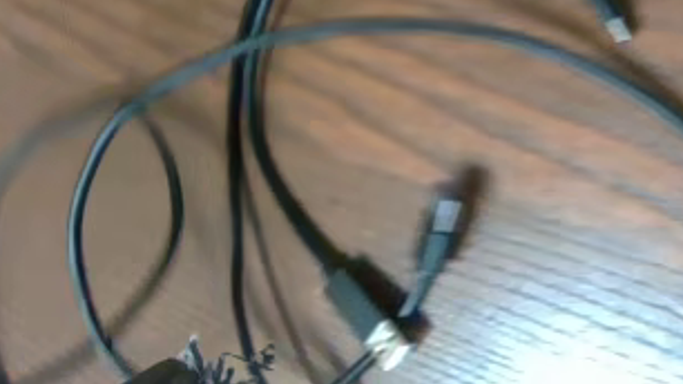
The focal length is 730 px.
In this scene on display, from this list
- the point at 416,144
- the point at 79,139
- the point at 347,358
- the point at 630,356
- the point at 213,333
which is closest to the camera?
the point at 630,356

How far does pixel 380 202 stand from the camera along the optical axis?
26.4cm

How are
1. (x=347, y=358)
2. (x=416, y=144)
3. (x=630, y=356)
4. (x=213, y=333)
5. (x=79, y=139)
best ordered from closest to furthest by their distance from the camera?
(x=630, y=356) < (x=416, y=144) < (x=347, y=358) < (x=213, y=333) < (x=79, y=139)

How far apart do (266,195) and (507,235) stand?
0.106m

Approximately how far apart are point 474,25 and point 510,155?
0.045 metres

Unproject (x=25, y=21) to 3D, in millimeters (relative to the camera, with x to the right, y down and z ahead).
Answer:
(-155, -87, 396)

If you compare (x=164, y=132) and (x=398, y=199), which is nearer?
(x=398, y=199)

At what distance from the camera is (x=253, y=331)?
12.12 inches

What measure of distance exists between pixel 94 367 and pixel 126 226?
0.073 m

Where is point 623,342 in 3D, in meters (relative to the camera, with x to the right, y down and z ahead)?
(0.086, 0.046, 0.211)

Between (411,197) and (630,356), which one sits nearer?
(630,356)

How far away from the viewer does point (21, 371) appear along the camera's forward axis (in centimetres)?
41.3

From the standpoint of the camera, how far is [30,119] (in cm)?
39.7

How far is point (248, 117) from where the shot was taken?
0.993 ft

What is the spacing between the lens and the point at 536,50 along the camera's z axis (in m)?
0.223

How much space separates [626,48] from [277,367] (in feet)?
0.600

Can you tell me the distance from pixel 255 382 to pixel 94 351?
0.340ft

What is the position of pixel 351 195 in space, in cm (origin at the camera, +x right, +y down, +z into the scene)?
(0.5, 0.1, 27.3)

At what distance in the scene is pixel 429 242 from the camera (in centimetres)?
25.0

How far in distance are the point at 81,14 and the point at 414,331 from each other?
0.226 m

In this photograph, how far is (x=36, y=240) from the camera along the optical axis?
0.398 meters

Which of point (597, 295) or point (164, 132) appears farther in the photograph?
point (164, 132)

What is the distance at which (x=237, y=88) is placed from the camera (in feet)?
1.001
